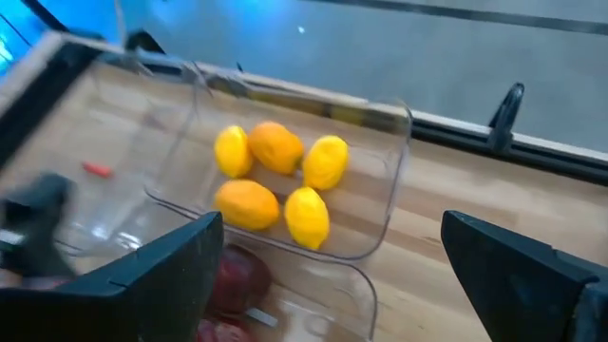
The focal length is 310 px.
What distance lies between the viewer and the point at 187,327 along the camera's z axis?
81 millimetres

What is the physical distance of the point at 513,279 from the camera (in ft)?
0.25

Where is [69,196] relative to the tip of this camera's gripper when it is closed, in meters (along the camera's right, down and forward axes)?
(-0.182, -0.001, 0.108)

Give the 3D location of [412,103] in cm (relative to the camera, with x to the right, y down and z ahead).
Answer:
(47.7, -32.1, 144.1)

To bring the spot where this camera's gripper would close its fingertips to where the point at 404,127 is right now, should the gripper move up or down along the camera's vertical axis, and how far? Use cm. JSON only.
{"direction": "up", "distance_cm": 7.7}

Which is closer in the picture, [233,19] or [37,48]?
[37,48]

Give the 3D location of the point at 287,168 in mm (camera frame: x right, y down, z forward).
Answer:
(-29, -4, 386)

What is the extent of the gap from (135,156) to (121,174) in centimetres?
3.4

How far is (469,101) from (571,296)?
1526 millimetres

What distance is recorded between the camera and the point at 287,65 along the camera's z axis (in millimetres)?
1706

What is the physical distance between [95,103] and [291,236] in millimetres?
446

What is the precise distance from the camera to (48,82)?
577 millimetres

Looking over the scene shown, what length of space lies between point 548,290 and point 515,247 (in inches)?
0.49

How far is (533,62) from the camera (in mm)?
1413

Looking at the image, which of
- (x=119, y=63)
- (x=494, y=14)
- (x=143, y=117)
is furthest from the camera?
(x=494, y=14)

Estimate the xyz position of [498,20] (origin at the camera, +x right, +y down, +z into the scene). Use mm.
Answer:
(956, -772, 1559)

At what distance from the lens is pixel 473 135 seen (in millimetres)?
384

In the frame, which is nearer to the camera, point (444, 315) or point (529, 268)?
point (529, 268)

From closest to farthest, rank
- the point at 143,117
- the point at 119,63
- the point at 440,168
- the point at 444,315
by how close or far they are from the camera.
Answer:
the point at 444,315 < the point at 440,168 < the point at 143,117 < the point at 119,63

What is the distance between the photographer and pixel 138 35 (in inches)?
21.87

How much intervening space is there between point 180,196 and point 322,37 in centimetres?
156.5

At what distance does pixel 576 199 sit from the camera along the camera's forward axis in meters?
0.34

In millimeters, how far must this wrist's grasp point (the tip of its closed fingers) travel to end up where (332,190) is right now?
288

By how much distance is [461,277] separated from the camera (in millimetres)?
97

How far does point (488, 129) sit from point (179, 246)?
399 millimetres

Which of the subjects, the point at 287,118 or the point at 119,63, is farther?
the point at 119,63

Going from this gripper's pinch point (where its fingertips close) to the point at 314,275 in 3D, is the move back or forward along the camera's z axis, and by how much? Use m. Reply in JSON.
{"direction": "forward", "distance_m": 0.247}
